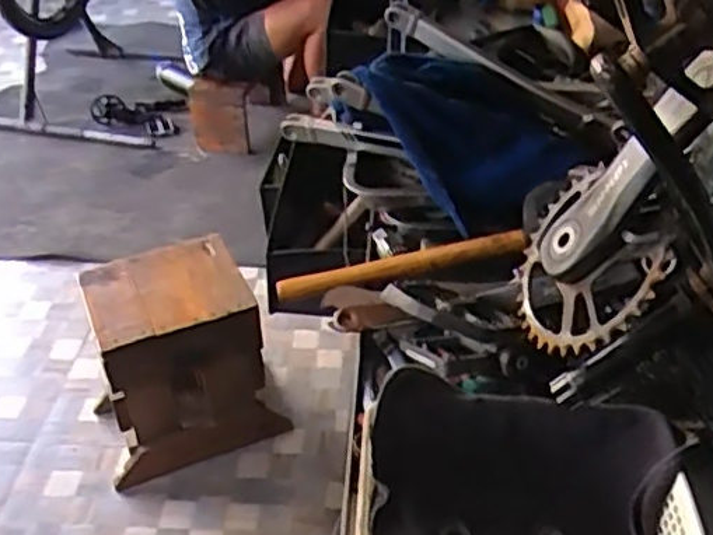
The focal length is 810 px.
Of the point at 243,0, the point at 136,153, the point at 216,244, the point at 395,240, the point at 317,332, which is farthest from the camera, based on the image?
the point at 136,153

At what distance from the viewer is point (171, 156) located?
8.725 ft

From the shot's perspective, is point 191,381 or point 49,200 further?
point 49,200

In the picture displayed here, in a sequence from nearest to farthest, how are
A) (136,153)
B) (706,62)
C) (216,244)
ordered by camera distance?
(706,62) < (216,244) < (136,153)

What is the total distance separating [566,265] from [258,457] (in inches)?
53.66

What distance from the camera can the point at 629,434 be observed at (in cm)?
66.1

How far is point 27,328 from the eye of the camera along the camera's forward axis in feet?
6.83

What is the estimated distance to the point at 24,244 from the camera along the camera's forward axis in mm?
2353

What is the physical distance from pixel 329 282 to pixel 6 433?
4.086 ft

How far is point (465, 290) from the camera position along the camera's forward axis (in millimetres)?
817

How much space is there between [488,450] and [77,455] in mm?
1318

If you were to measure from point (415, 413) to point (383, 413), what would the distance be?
0.03 m

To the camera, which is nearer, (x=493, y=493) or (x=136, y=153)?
(x=493, y=493)

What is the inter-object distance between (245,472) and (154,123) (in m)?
1.39

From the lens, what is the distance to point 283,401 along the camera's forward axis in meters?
1.83

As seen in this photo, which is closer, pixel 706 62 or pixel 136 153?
pixel 706 62

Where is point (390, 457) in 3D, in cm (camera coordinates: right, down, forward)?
(2.8, 15.6, 66.7)

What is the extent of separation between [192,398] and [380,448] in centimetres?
119.2

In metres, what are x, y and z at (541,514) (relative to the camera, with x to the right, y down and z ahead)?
(0.159, 0.213, 0.696)

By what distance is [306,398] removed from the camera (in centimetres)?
191.0

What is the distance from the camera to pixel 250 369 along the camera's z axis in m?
1.67

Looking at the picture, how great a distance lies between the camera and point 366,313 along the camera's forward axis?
81.8 cm

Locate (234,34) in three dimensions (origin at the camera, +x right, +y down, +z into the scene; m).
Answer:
(-0.363, -0.696, 2.423)
